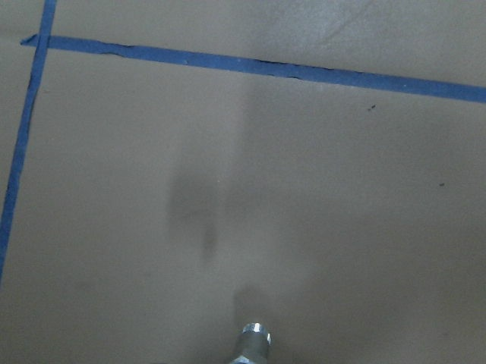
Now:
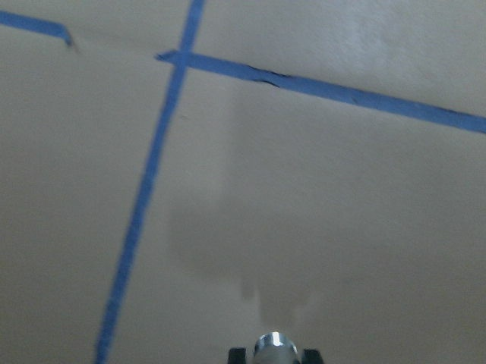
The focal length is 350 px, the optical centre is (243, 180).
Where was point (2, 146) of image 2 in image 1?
out of view
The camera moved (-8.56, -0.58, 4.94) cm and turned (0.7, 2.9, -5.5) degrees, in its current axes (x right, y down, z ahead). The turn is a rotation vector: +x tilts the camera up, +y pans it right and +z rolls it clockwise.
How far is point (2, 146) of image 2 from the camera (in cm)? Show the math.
In image 1: out of view, so can't triangulate
Estimated depth: about 23.2 cm
